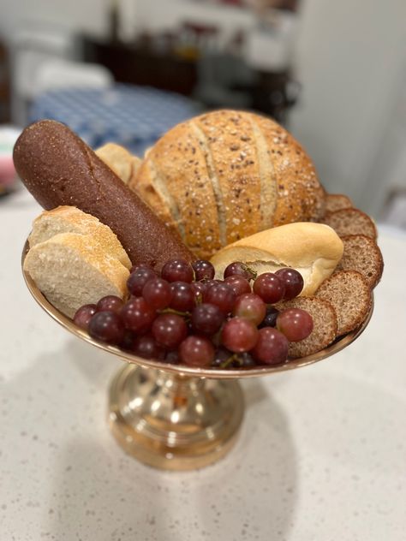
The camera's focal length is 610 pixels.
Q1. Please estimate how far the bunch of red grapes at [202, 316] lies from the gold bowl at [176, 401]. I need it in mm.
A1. approx. 158 mm

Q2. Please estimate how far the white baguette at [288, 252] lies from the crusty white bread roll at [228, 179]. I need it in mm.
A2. approx. 83 mm

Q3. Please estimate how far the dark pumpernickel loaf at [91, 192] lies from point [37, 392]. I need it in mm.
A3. approx. 185 mm

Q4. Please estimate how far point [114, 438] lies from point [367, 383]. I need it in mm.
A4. approx. 234 mm

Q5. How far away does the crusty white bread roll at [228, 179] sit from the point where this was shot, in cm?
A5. approx. 46.2 cm

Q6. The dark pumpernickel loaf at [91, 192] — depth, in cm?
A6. approx. 42.8 cm

